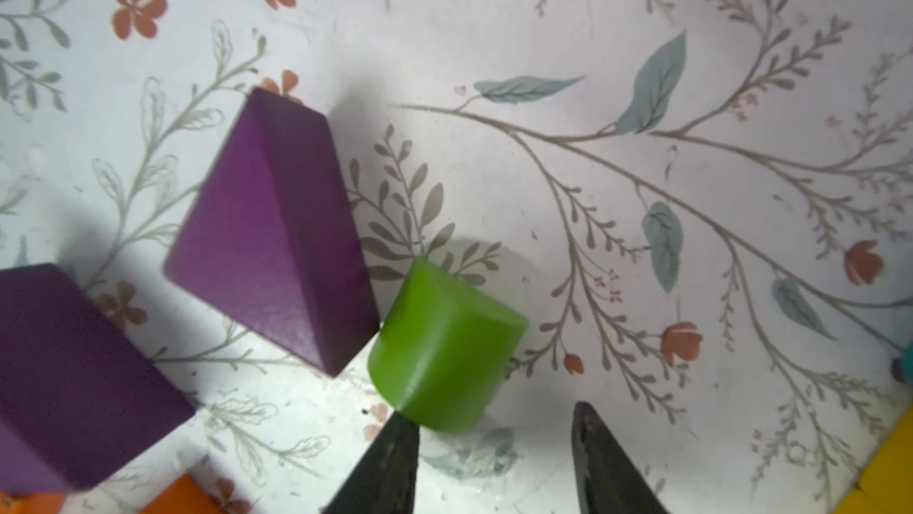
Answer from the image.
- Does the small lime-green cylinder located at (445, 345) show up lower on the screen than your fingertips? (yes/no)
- No
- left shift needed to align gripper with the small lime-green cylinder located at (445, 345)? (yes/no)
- Yes
